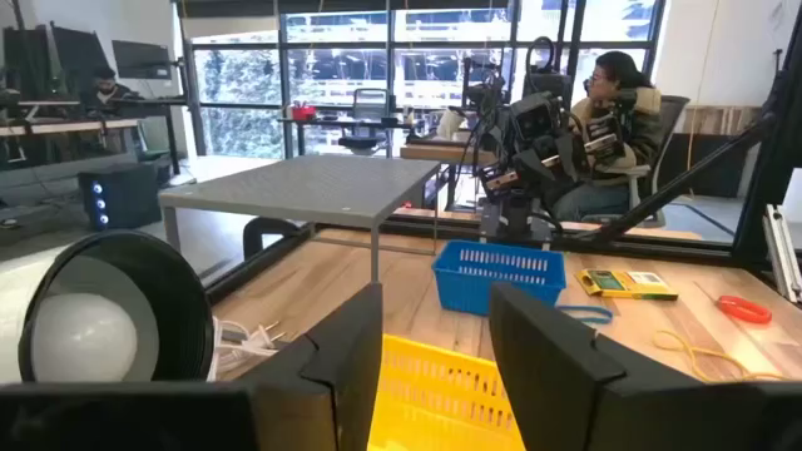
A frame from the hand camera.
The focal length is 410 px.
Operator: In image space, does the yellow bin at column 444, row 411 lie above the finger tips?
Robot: No.
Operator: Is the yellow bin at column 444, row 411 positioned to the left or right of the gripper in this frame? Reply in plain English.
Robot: Right, no doubt.
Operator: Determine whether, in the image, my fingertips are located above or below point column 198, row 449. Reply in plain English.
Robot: In the image, the fingertips are above point column 198, row 449.
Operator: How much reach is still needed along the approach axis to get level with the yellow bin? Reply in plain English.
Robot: It's 163 mm.
